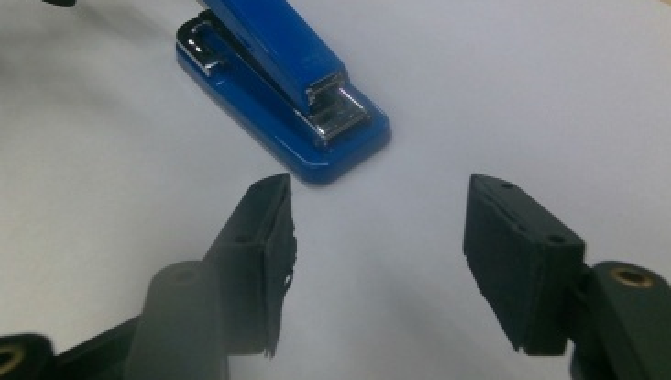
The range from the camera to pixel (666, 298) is 0.059 m.
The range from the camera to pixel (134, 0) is 0.271 m.
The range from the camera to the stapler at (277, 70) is 0.166 m.
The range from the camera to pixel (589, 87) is 0.203 m.
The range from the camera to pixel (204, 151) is 0.189 m.
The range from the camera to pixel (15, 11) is 0.267 m.
